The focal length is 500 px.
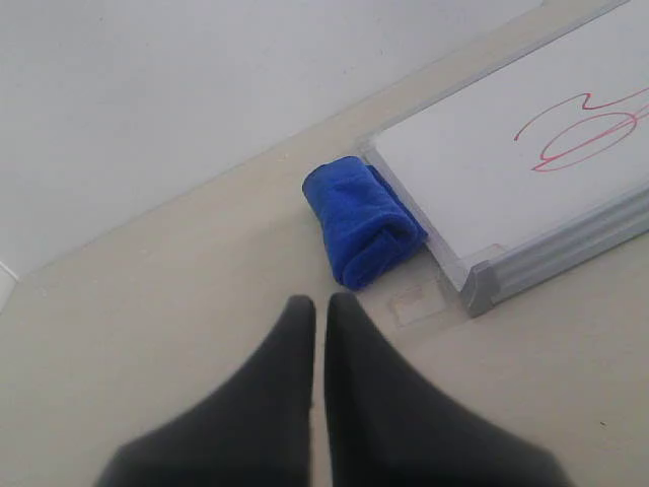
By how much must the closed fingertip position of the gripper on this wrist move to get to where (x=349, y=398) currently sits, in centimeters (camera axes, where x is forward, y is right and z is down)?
(-4.5, 0.2, -0.5)

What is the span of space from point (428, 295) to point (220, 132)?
40.7cm

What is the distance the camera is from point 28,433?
0.444 m

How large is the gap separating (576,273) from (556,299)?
0.024 m

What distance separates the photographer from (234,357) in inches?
15.72

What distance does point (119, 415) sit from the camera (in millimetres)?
408

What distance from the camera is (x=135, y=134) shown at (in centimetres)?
64.3

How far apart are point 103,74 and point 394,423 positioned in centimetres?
63.3

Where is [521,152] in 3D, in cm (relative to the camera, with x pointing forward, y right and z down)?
(42.5, 16.9, -5.8)

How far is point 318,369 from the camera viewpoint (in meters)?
0.111

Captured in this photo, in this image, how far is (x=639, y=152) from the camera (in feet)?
1.198

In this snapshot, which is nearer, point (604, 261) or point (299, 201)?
point (604, 261)

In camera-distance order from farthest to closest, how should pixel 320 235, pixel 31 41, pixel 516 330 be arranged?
pixel 31 41
pixel 320 235
pixel 516 330

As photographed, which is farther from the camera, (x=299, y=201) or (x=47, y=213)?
(x=47, y=213)

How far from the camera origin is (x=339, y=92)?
0.660m

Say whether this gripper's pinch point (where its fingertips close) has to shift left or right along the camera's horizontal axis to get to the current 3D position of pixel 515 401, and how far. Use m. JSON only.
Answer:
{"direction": "right", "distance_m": 0.102}

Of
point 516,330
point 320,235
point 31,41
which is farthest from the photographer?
point 31,41

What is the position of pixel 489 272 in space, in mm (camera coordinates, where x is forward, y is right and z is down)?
(312, 104, 32)

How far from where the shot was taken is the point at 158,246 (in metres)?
0.613

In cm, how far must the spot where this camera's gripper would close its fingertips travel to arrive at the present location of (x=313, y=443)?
22.0

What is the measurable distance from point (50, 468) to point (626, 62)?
0.602 m

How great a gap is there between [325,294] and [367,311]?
0.158 feet

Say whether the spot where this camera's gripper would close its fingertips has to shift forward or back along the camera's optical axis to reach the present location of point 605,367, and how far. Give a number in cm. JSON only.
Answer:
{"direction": "forward", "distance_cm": 14.4}

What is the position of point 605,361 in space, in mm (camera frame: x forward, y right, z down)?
(266, 149, 74)

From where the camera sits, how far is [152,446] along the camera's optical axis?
5.6 centimetres

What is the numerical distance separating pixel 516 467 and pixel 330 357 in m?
0.055

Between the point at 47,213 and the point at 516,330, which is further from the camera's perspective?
the point at 47,213
